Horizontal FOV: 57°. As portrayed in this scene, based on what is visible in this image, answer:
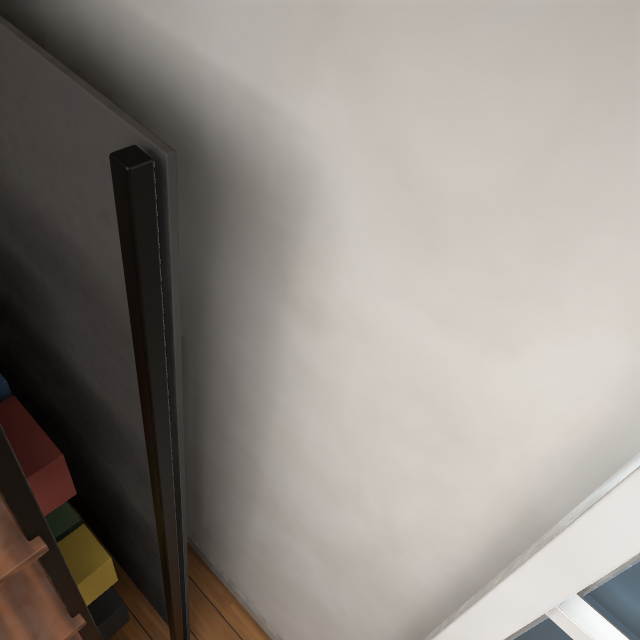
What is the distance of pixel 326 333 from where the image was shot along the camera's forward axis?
1.111m

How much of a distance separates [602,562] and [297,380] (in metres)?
0.700

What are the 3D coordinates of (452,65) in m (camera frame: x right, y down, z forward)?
(0.152, -0.292, 0.673)

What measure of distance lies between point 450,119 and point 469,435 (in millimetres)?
511

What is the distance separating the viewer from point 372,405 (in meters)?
1.121

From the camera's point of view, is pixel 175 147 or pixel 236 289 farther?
pixel 236 289

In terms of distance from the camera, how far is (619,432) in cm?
75.9

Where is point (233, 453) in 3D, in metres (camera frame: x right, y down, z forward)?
(-0.258, 0.399, 1.755)

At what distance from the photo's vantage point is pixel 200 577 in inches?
101.52

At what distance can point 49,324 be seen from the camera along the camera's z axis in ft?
4.415

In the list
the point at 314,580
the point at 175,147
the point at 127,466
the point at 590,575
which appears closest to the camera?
the point at 590,575

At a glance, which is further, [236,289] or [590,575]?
[236,289]

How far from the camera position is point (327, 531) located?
155.4 cm

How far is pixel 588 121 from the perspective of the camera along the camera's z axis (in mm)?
600

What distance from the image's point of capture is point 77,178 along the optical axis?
83.3cm

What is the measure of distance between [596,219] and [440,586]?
93.8 cm

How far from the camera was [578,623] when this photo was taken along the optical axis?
83.5 centimetres

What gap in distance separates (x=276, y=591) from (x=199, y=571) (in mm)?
612

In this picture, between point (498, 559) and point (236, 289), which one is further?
point (236, 289)

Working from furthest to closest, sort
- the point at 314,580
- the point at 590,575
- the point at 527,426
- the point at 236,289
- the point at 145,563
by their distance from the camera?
the point at 145,563 → the point at 314,580 → the point at 236,289 → the point at 527,426 → the point at 590,575

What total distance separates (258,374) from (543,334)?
0.769 meters

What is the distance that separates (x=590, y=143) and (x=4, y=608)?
1392 millimetres

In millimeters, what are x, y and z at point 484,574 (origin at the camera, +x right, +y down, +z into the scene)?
(318, 492, 1136)
